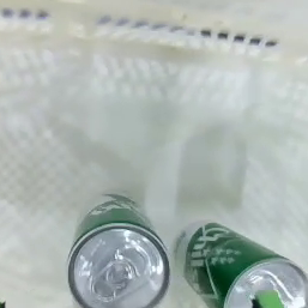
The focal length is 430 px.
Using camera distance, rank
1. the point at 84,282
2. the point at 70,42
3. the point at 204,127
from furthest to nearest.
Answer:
the point at 204,127 → the point at 70,42 → the point at 84,282

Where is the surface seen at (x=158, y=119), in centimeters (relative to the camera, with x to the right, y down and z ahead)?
(0.4, -2.7, 33.3)

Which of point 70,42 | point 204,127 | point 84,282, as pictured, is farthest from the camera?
point 204,127

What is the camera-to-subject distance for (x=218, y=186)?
0.343 m

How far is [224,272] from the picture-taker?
0.739 ft

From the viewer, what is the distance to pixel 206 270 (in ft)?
0.826

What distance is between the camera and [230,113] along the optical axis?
0.341 metres

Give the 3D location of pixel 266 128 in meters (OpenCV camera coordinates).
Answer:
(0.092, -0.021, 0.346)

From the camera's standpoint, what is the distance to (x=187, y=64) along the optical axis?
332 millimetres

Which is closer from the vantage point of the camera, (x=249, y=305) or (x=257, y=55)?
(x=249, y=305)

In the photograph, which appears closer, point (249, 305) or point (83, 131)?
point (249, 305)

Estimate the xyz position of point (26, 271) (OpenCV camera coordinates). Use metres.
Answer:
(-0.100, 0.092, 0.325)

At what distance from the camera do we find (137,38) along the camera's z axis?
31.0 centimetres

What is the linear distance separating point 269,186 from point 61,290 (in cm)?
18.8

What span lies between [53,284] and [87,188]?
3.24 inches

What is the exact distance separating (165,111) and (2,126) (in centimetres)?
12.6

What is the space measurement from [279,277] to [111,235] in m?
0.090

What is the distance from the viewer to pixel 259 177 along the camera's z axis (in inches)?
13.67

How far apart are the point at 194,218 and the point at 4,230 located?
15.1 cm

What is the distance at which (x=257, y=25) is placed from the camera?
241 millimetres

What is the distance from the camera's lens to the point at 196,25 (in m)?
0.257

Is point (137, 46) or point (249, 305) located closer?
point (249, 305)

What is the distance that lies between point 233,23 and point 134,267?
148mm
